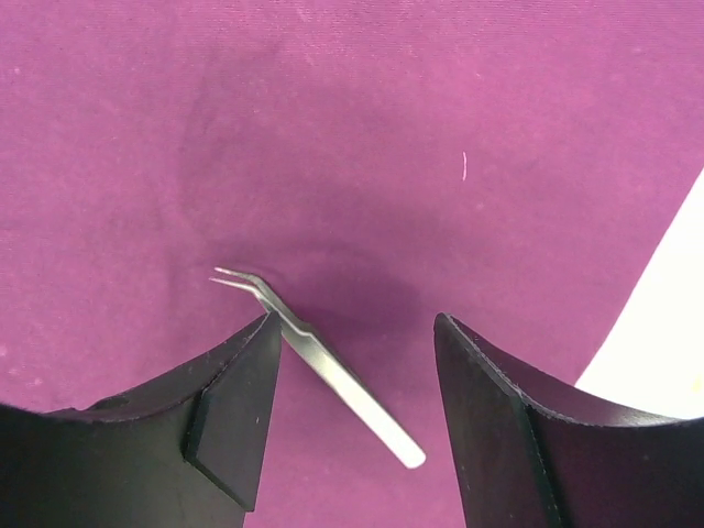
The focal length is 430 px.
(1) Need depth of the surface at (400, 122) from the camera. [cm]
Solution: 15.0 cm.
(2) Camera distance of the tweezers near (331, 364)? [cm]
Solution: 16.8 cm.
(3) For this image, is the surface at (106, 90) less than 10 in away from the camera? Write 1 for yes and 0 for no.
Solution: 1
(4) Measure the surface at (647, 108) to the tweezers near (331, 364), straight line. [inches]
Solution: 6.0 in.
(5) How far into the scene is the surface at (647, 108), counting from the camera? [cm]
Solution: 15.9 cm.
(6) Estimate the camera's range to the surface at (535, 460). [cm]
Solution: 6.4 cm.
